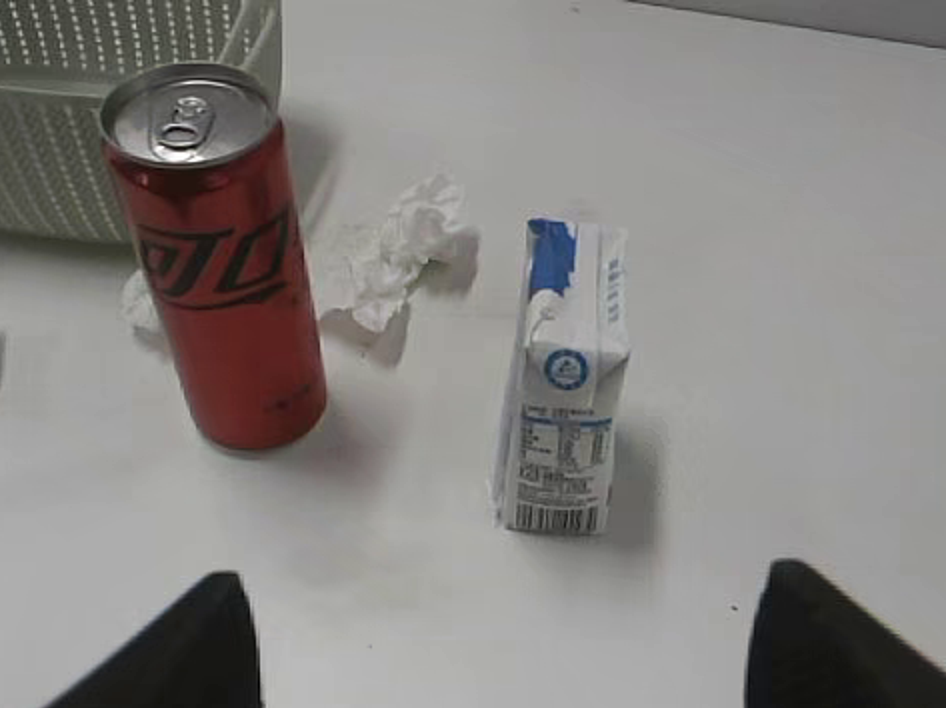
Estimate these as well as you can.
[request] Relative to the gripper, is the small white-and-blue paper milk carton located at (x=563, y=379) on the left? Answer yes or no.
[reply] No
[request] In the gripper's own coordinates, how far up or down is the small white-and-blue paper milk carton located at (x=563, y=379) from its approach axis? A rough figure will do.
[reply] The gripper should go 4 cm down.
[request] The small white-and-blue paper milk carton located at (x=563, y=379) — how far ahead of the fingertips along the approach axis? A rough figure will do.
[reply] 19 cm from the fingertips.
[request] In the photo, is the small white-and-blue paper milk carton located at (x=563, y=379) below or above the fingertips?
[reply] In the photo, the small white-and-blue paper milk carton located at (x=563, y=379) is above the fingertips.
